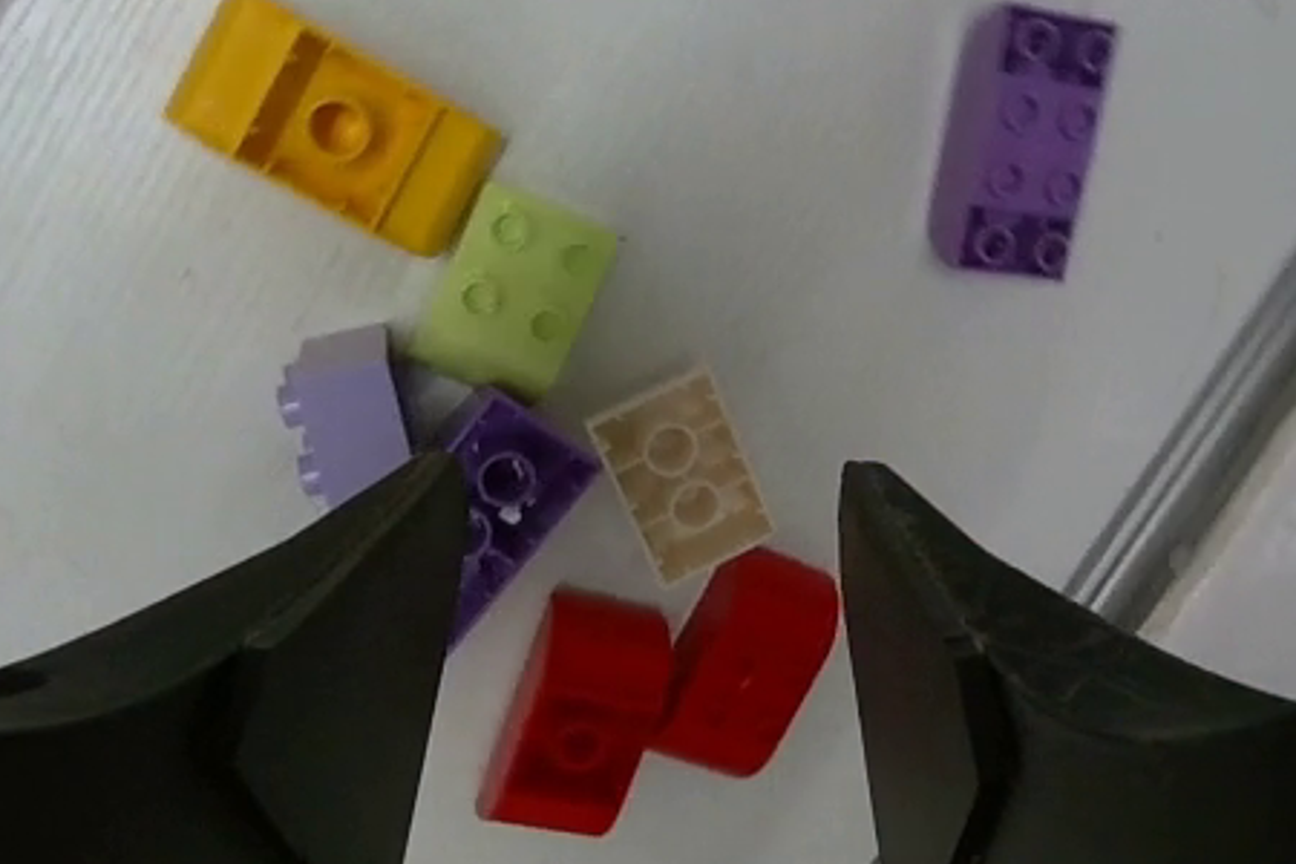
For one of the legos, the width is 0.032 m.
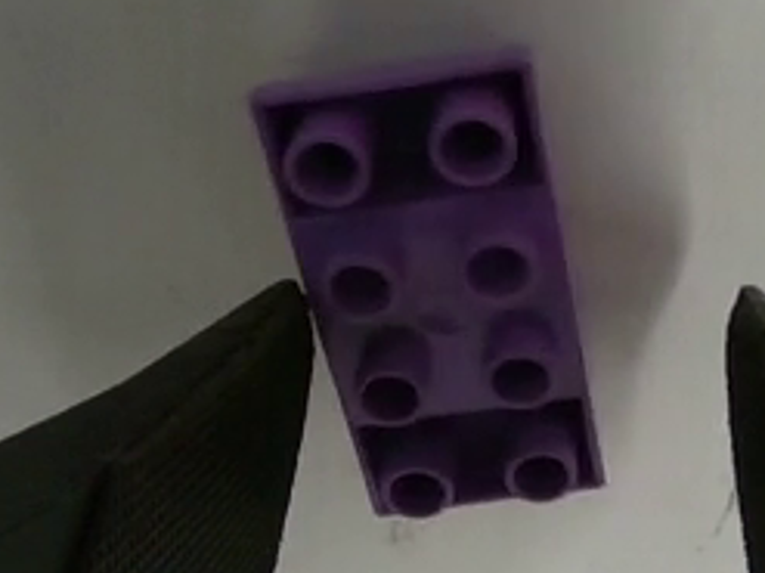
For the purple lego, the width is 0.030 m.
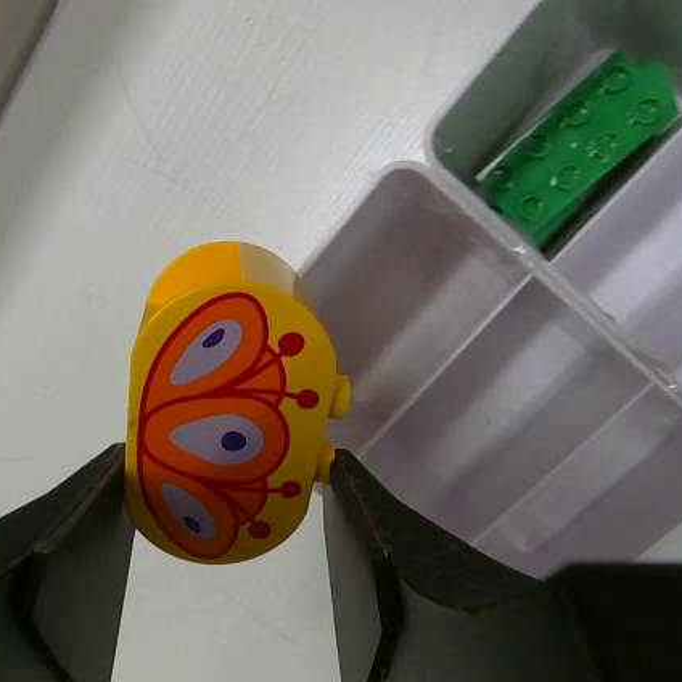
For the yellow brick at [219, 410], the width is 0.044 m.
